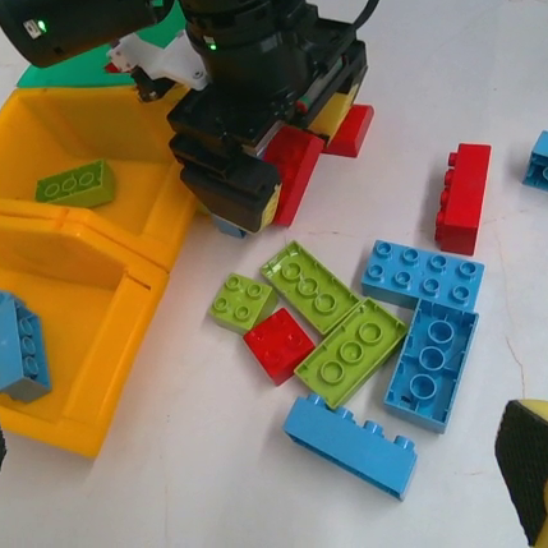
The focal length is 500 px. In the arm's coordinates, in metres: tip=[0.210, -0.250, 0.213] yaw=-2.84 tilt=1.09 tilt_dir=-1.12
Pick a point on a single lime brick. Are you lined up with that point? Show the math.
Single lime brick: pixel (77, 183)
Where the gripper would land if lowered straight down: (358, 533)
Gap right in the image ≈ -0.189 m
Gap up in the image ≈ 0.255 m
Image right, in the arm's axes = (cos(yaw), sin(yaw)) = (cos(-2.84), sin(-2.84)) = (-0.955, -0.297)
Image up, in the arm's axes = (-sin(yaw), cos(yaw)) = (0.297, -0.955)
Move = gap right × image right + gap up × image up = -0.189 × (-0.955, -0.297) + 0.255 × (0.297, -0.955) = (0.256, -0.187) m
Goal = tip + move = (0.210, -0.250) + (0.256, -0.187) = (0.466, -0.437) m
Length of the move = √(0.256² + (-0.187)²) = 0.317 m
Lined up (within 0.02 m)? 0.317 ≥ 0.02, so no
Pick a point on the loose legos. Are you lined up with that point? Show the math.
Loose legos: pixel (337, 331)
Where the gripper would land if lowered straight down: (358, 533)
Gap right in the image ≈ 0.004 m
Gap up in the image ≈ 0.103 m
Image right, in the arm's axes = (cos(yaw), sin(yaw)) = (cos(-2.84), sin(-2.84)) = (-0.955, -0.297)
Image up, in the arm's axes = (-sin(yaw), cos(yaw)) = (0.297, -0.955)
Move = gap right × image right + gap up × image up = 0.004 × (-0.955, -0.297) + 0.103 × (0.297, -0.955) = (0.027, -0.100) m
Goal = tip + move = (0.210, -0.250) + (0.027, -0.100) = (0.237, -0.350) m
Length of the move = √(0.027² + (-0.100)²) = 0.104 m
Lined up (within 0.02 m)? 0.104 ≥ 0.02, so no
